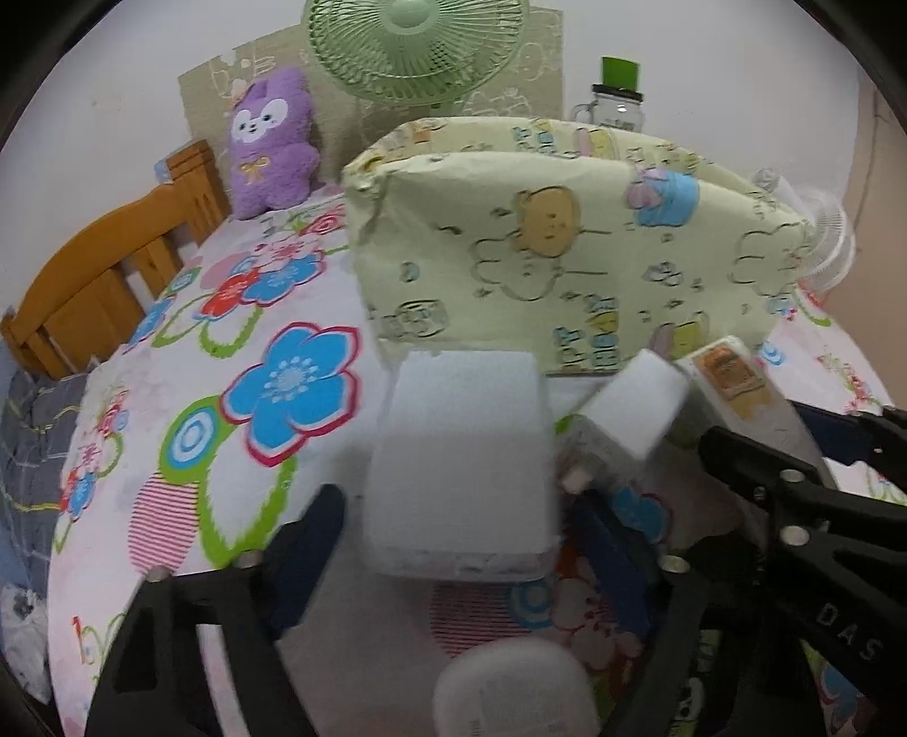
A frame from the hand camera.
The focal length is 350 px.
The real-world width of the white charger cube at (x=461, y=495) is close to 55 mm.
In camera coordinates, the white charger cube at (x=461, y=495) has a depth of 95 mm.
